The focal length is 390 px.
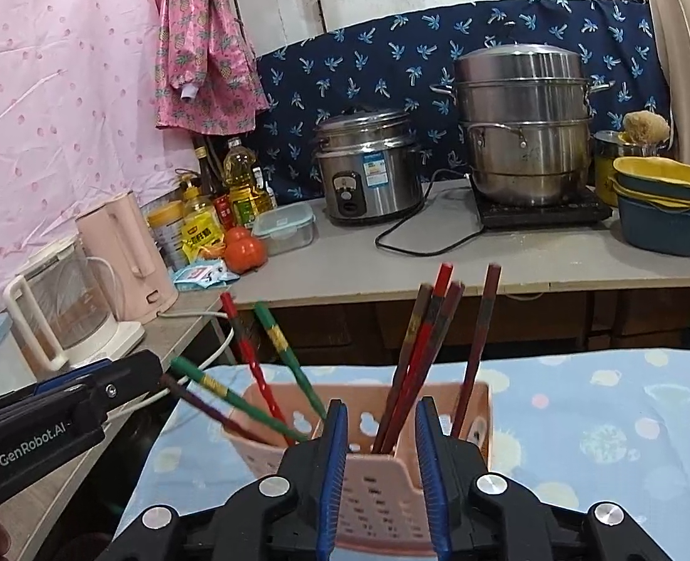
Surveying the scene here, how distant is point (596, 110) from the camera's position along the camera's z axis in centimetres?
79.3

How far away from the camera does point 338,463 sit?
0.09 meters

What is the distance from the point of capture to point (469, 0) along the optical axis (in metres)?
0.89

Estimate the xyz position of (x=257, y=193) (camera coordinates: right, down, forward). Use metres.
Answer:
(-0.240, -0.237, 1.026)

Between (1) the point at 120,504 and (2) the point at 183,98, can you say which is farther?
(2) the point at 183,98

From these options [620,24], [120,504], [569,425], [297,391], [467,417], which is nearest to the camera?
[467,417]

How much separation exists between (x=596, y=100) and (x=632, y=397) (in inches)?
32.83

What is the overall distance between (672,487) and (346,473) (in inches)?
11.78

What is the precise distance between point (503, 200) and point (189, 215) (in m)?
0.72

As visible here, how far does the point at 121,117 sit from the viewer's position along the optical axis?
0.89 m

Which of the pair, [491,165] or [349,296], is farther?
[491,165]

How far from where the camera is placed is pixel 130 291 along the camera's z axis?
0.64 m

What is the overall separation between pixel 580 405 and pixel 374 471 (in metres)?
0.27

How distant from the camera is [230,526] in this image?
0.06 meters

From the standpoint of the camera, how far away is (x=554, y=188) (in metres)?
0.67

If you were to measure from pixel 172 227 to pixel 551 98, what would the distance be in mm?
879

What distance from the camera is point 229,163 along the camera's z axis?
0.96 metres

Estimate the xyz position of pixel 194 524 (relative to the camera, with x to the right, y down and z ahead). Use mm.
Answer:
(-34, 51, 66)

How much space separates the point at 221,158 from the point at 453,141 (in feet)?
2.50

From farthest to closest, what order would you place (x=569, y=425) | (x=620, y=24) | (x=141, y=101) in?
(x=141, y=101) > (x=620, y=24) > (x=569, y=425)

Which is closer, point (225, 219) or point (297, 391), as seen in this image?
point (297, 391)

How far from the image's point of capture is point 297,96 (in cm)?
107.9

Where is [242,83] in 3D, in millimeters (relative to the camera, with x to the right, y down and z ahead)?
(-303, -572, 997)
